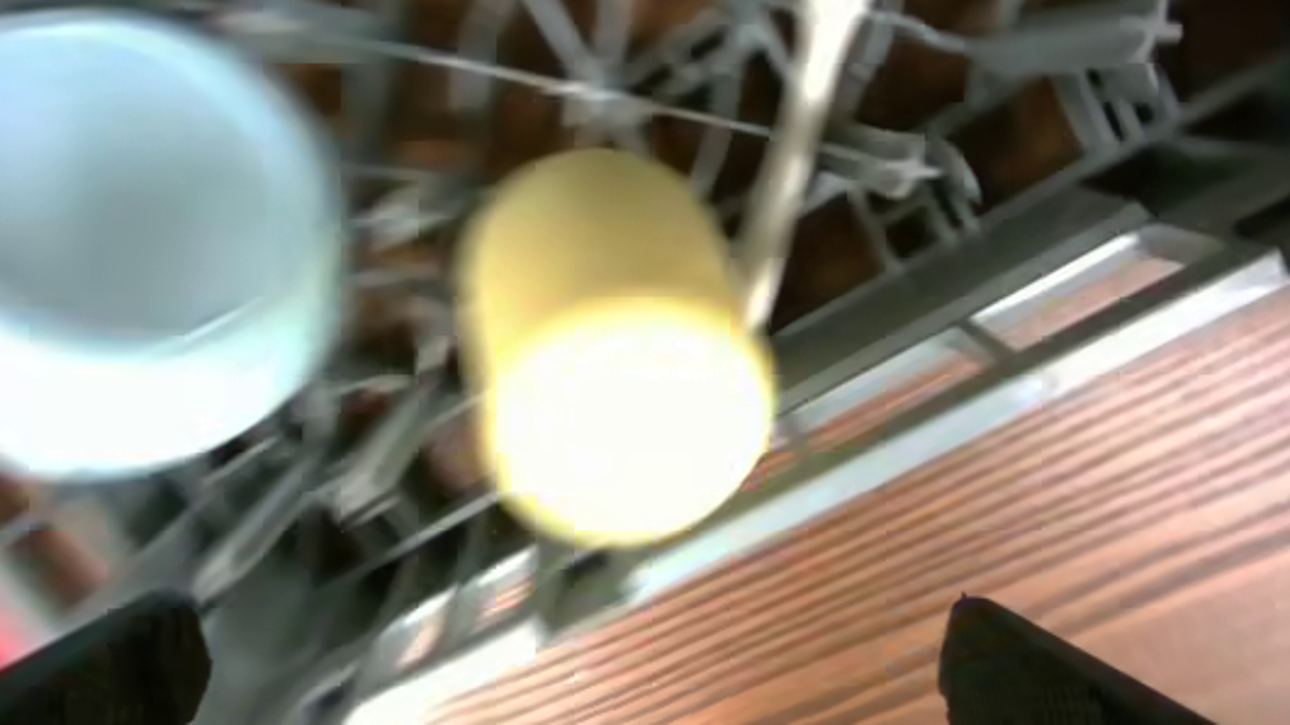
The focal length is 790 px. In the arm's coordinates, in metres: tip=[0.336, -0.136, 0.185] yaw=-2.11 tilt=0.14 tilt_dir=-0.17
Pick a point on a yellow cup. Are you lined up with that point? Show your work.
Yellow cup: pixel (619, 371)
Where the gripper would land: (585, 418)
Offset right in the image: about 0.007 m
Offset up in the image: about 0.010 m
Image right, in the arm's axes = (cos(yaw), sin(yaw)) = (cos(-2.11), sin(-2.11)) = (-0.513, -0.858)
Image up, in the arm's axes = (-sin(yaw), cos(yaw)) = (0.858, -0.513)
Move = offset right * image right + offset up * image up = 0.007 * (-0.513, -0.858) + 0.010 * (0.858, -0.513) = (0.005, -0.011) m
Goal = tip + move = (0.336, -0.136) + (0.005, -0.011) = (0.341, -0.147) m
Length of the move = sqrt(0.005^2 + (-0.011)^2) = 0.012 m
Lined up (within 0.02 m)? 0.012 < 0.02, so yes
